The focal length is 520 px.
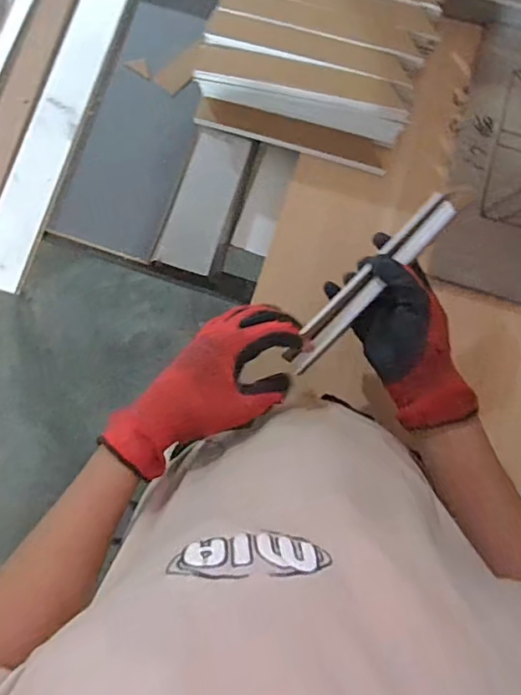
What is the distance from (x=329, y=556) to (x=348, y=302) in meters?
0.277

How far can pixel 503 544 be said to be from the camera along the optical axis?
452mm

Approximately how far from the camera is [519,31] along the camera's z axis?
1.968 feet

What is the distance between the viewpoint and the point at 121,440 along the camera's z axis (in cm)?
42.3

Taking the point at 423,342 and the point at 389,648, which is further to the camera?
the point at 423,342

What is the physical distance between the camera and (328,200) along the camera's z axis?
0.633 meters

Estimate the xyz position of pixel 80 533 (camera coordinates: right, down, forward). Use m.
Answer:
(-0.132, 0.130, 0.419)

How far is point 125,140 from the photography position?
678 millimetres

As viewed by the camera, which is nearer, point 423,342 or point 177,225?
point 423,342

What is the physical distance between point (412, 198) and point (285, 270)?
0.181 metres

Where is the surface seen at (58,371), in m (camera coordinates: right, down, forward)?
(-0.551, 0.050, 1.470)

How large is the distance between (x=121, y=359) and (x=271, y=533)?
1238 mm

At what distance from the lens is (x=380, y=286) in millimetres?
489

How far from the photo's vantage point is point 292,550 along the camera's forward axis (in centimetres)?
26.7

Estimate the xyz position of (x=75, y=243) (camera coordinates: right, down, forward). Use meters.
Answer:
(-0.242, -0.141, 0.670)

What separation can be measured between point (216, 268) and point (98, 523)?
0.328 m

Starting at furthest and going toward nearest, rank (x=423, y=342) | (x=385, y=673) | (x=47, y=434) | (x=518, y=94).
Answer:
1. (x=47, y=434)
2. (x=518, y=94)
3. (x=423, y=342)
4. (x=385, y=673)

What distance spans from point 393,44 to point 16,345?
1295 millimetres

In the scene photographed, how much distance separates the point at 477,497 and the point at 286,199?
1.244 ft

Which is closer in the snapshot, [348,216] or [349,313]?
[349,313]

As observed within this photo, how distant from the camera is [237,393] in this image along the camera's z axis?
44.5 centimetres

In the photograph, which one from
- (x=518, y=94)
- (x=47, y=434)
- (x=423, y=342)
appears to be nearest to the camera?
(x=423, y=342)

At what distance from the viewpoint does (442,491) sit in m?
0.481
